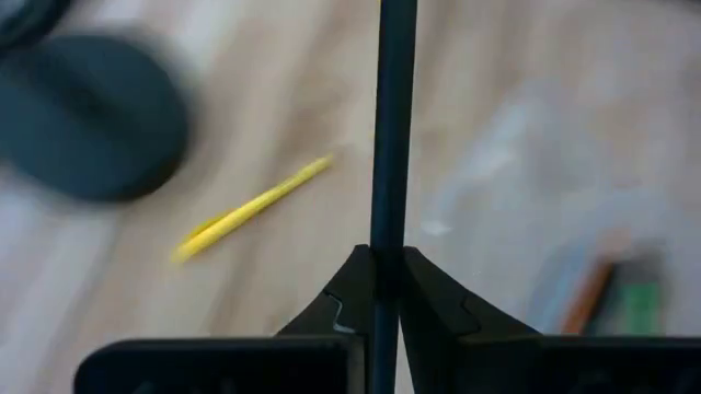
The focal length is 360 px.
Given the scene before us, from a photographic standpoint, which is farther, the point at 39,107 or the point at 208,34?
the point at 208,34

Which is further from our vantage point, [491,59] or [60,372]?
[491,59]

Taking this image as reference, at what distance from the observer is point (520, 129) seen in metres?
0.33

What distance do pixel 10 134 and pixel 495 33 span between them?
42.4 cm

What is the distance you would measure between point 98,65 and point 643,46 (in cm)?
51.5

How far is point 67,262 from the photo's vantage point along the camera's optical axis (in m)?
0.27

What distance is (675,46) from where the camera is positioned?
368mm

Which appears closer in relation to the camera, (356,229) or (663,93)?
(356,229)

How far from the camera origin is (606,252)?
303mm

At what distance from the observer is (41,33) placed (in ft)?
1.02

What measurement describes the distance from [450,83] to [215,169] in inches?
8.89

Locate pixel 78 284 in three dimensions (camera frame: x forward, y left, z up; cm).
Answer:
(26.2, 20.6, -6.2)

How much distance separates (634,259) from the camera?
303mm

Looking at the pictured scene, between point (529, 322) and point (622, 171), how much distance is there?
170 mm

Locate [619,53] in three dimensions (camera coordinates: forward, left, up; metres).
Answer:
(0.360, -0.273, 0.151)

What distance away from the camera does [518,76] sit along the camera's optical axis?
341mm

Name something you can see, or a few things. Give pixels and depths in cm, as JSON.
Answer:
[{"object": "yellow pencil", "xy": [252, 206], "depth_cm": 28.5}, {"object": "thin dark pen", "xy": [391, 130], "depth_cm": 9.3}]

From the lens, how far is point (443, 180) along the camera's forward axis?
30.8 cm
